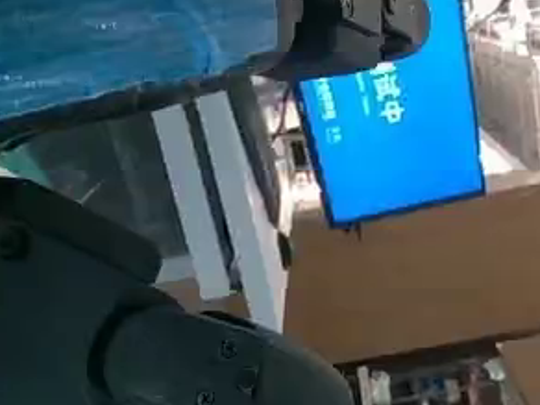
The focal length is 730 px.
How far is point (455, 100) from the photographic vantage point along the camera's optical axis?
1.47 metres

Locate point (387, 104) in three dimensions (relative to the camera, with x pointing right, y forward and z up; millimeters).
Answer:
(240, 1479, 199)

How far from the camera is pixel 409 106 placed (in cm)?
147.7

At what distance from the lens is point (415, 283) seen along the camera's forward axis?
387.7 cm

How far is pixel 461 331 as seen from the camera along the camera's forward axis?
12.163 feet

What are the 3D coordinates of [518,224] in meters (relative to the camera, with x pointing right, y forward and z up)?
(1.371, 3.935, -0.122)

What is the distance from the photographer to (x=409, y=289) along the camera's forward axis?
3.87 meters

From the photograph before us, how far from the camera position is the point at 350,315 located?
3.87 m

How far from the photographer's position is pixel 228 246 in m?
1.39

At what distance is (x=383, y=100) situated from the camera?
1477 millimetres

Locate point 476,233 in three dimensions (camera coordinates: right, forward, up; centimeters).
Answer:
(113.8, 395.3, -17.4)

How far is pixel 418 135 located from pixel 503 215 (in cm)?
267.9

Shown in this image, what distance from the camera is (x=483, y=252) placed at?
3891 mm
